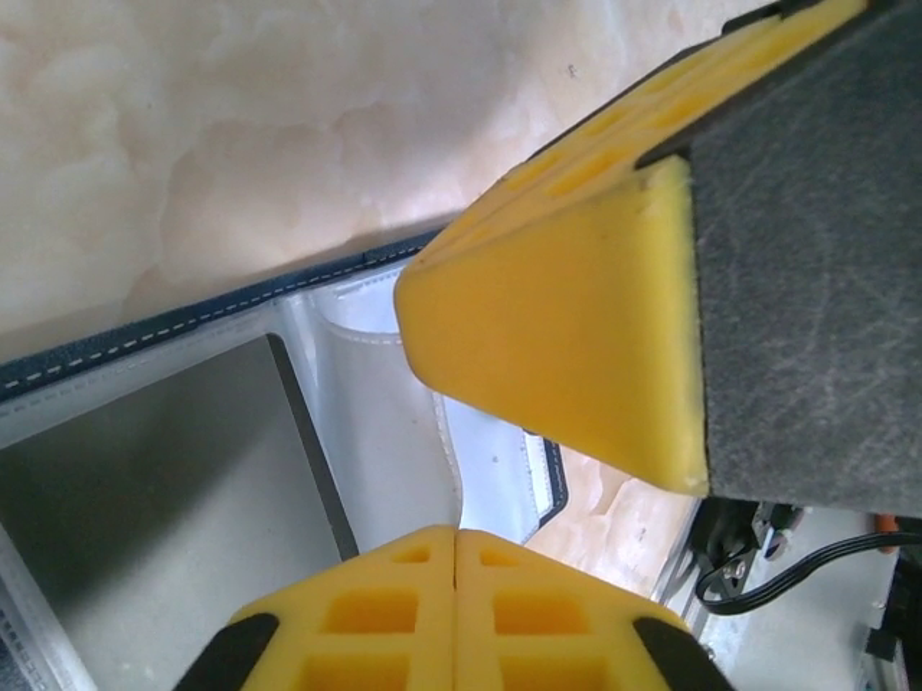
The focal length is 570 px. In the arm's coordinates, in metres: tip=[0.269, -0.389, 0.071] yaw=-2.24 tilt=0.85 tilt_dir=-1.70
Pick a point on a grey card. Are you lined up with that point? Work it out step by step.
Grey card: at (159, 490)
Going straight down, the gripper lands at: (293, 486)
Error right in the picture ≈ -0.030 m
Error up in the picture ≈ 0.006 m
Picture right, in the arm's axes = (cos(yaw), sin(yaw)) = (cos(-2.24), sin(-2.24)) = (-0.620, -0.784)
Picture up, in the arm's axes = (-sin(yaw), cos(yaw)) = (0.784, -0.620)
Move = error right × picture right + error up × picture up = -0.030 × (-0.620, -0.784) + 0.006 × (0.784, -0.620) = (0.023, 0.020) m
New position = tip + move = (0.269, -0.389) + (0.023, 0.020) = (0.292, -0.369) m
Distance to move = √(0.023² + 0.020²) = 0.030 m
Lined up (within 0.02 m)? 0.030 ≥ 0.02, so no
